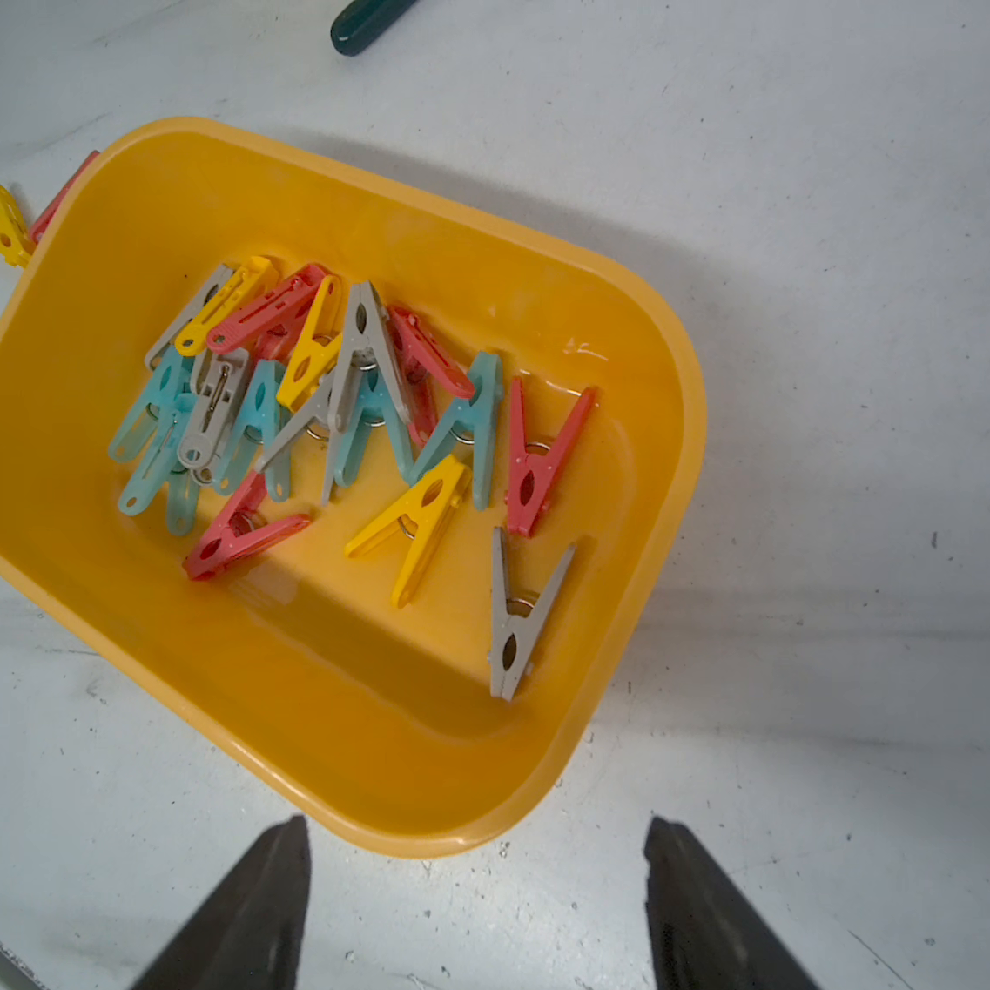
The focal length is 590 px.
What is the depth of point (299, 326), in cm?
25.4
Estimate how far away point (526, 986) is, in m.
0.200
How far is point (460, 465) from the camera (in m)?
0.220
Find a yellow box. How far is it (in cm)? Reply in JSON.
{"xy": [338, 687], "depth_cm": 22.5}
